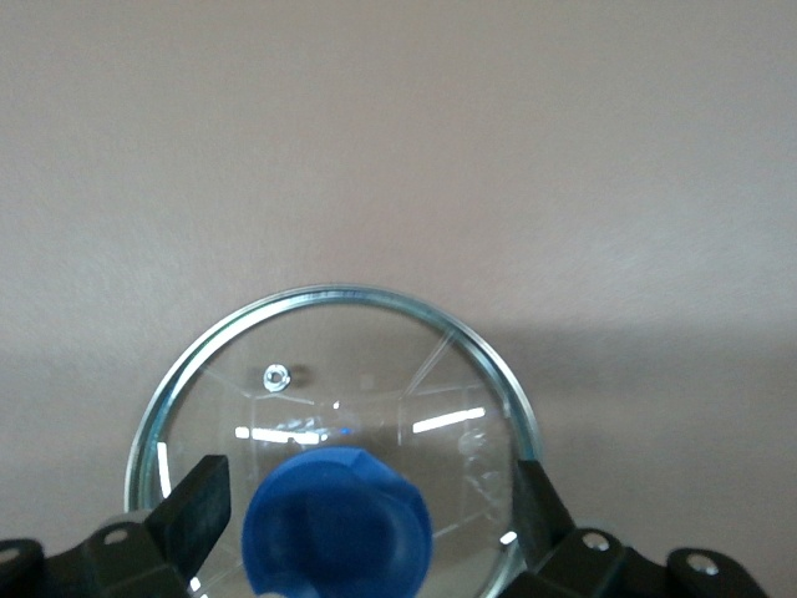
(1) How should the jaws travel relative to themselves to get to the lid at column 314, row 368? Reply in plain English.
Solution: Relative to the gripper's fingertips, the lid is positioned 2.8 cm left, 3.1 cm up and 4.7 cm forward.
